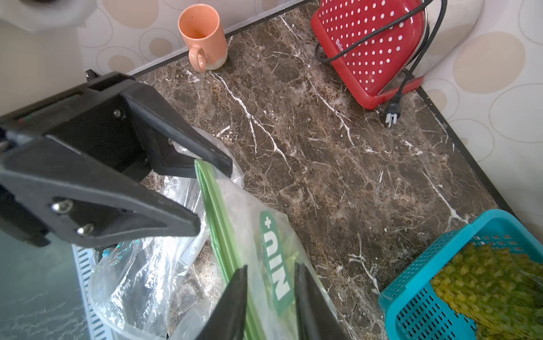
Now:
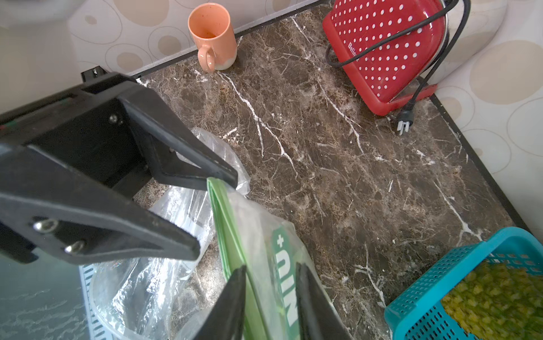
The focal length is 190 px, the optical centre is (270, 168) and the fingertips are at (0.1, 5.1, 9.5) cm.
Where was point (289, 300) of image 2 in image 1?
[278, 276]
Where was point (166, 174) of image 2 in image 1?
[166, 165]
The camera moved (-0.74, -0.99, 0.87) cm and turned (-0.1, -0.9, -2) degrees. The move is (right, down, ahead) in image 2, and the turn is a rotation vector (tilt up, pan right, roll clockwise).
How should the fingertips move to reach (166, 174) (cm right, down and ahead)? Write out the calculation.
Same point in image 1: (166, 165)
Lens distortion: small, but non-square pixels can throw off triangulation
Estimated depth ≈ 14.3 cm
Right of the camera = (x - centre x) × depth / focal length = (166 - 270) × 14.3 / 190 = -7.8 cm
Down from the camera = (y - centre y) × depth / focal length = (174 - 168) × 14.3 / 190 = 0.5 cm
From the fingertips = (right, down, depth) - fingertips = (-7.8, 0.5, 14.3) - (0.1, 5.1, 9.5) = (-7.9, -4.6, 4.8) cm
Would closing now pinch that exact spot? no
